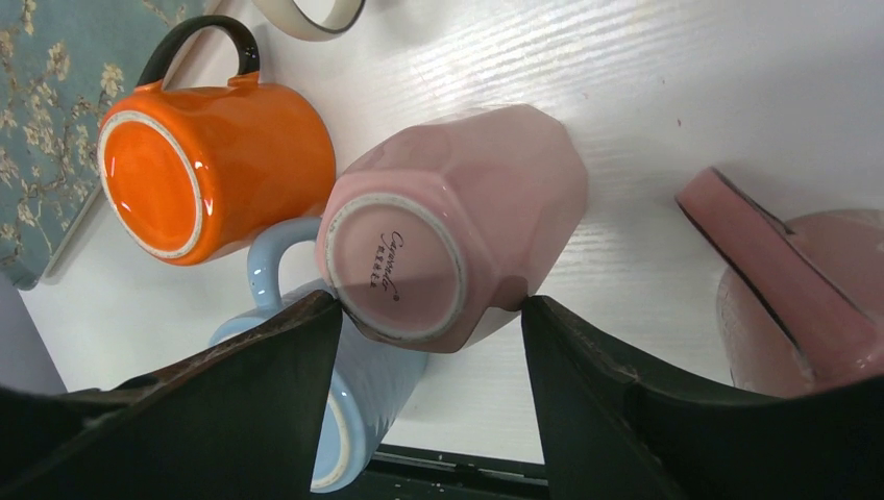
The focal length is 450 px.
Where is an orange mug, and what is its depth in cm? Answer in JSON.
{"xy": [209, 168], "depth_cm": 19.3}
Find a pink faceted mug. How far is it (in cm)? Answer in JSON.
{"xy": [448, 223], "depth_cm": 10.9}
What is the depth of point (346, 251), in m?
0.126
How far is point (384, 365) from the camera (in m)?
0.228
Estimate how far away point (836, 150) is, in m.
0.169
